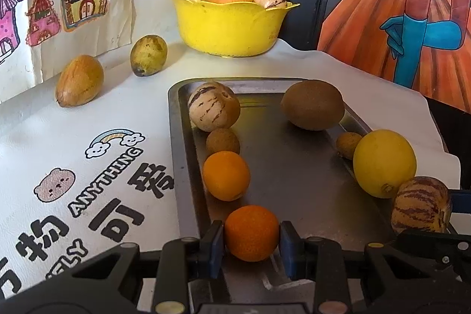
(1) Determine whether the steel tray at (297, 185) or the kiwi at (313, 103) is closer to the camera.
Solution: the steel tray
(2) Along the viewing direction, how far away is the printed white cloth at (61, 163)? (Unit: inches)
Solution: around 8.0 inches
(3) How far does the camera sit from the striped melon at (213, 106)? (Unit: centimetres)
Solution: around 23.7 centimetres
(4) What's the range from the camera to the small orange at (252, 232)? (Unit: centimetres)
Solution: around 14.0 centimetres
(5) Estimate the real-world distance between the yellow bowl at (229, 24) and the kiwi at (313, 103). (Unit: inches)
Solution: around 7.7 inches
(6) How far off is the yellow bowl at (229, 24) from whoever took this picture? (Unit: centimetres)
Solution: around 36.5 centimetres
